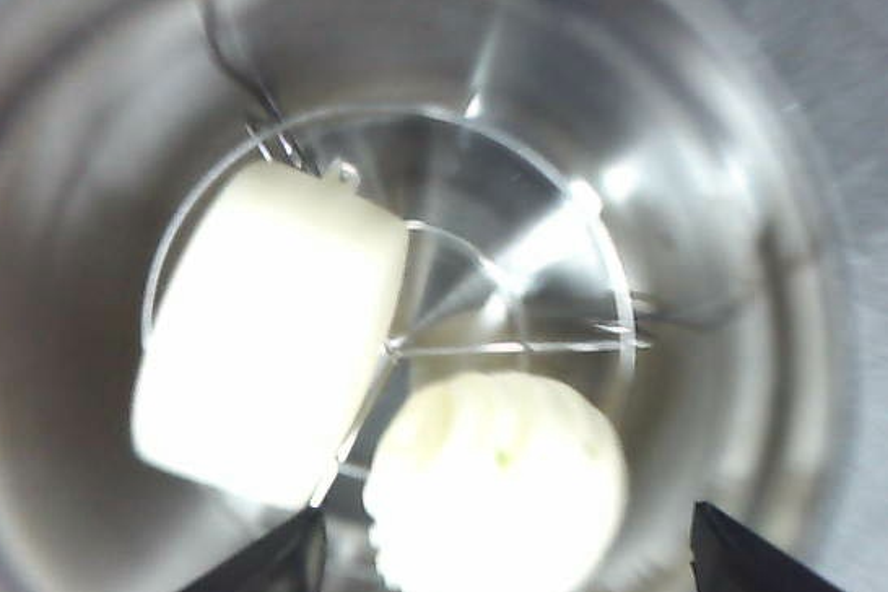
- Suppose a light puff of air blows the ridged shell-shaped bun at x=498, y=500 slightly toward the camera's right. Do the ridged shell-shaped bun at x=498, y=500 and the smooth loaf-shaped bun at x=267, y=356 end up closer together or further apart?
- Further apart
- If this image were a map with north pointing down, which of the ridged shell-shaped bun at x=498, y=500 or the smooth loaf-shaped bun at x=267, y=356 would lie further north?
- The ridged shell-shaped bun
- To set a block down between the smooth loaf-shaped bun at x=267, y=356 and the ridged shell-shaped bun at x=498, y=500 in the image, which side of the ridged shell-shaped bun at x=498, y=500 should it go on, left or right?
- Left
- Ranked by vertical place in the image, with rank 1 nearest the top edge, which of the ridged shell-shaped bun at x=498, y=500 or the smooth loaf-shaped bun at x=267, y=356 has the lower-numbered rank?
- The smooth loaf-shaped bun
